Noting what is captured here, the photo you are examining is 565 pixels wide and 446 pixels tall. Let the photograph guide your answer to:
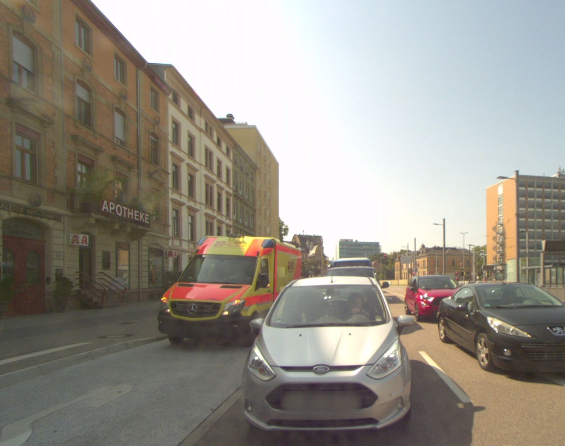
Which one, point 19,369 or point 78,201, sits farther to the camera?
point 78,201

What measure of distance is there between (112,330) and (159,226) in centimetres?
1504

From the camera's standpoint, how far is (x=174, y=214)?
1186 inches

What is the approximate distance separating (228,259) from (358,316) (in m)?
4.85

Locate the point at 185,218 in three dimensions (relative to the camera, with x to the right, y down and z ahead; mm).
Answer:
(-7264, -117, 30744)

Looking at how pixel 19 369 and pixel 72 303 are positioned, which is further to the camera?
pixel 72 303

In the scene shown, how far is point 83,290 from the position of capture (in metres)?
20.0

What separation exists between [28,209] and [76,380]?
42.6 ft

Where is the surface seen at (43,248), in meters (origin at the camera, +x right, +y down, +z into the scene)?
(-10.03, 1.31, 17.64)

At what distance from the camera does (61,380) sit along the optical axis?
6018 millimetres

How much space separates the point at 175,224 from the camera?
29984 mm

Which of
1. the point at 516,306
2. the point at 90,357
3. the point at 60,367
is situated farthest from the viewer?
the point at 90,357

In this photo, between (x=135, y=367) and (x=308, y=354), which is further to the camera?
(x=135, y=367)

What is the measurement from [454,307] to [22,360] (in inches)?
326

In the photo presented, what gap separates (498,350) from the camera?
4378 millimetres

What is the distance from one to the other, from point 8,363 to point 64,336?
4.36 metres

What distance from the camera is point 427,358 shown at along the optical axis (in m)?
6.51

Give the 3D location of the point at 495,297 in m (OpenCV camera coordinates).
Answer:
(3.91, 1.30, 5.76)

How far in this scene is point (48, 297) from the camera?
17.4 metres

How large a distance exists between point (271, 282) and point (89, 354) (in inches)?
164

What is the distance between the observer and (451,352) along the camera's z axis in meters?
6.86

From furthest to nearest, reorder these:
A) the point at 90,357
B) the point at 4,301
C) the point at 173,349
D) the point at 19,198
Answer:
the point at 19,198 → the point at 4,301 → the point at 173,349 → the point at 90,357

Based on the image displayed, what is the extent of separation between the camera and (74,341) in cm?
978
